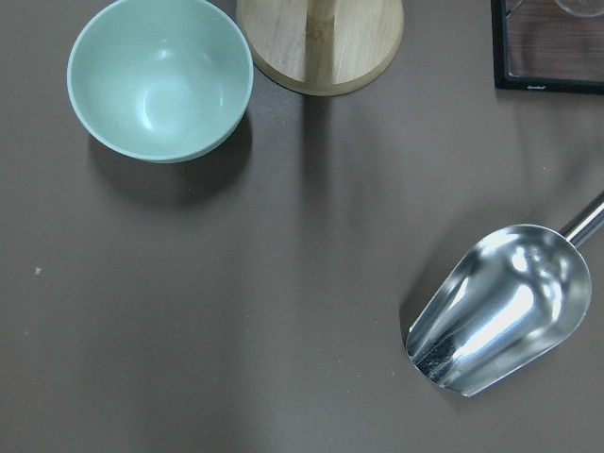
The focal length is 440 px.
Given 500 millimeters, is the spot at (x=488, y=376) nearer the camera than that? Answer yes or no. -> yes
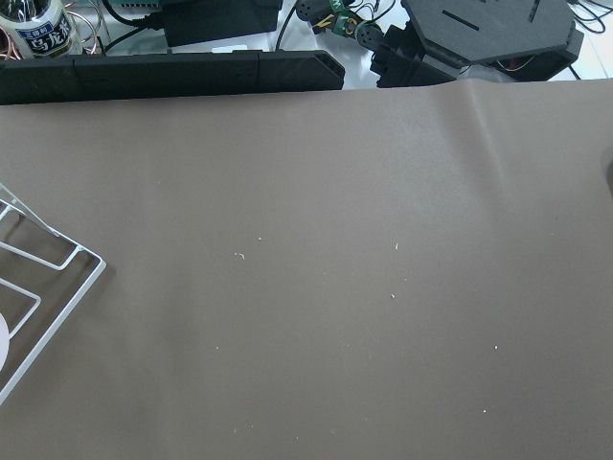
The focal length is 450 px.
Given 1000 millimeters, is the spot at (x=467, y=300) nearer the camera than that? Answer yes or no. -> yes
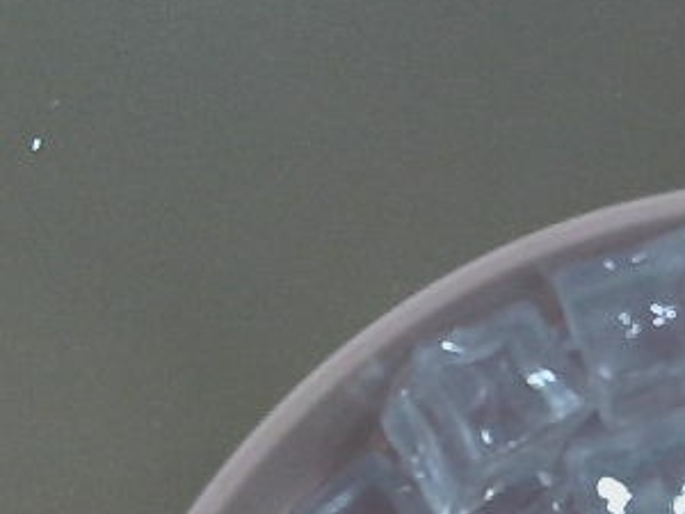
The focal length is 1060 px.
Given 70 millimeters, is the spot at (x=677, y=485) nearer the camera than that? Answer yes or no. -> no
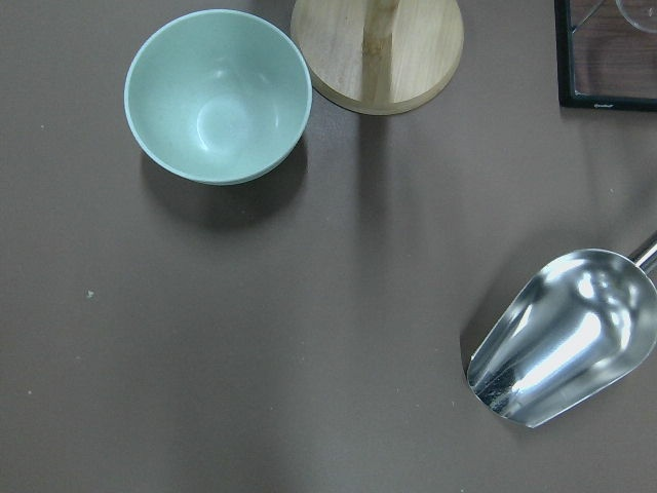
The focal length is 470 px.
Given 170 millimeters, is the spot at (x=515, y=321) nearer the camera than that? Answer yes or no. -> no
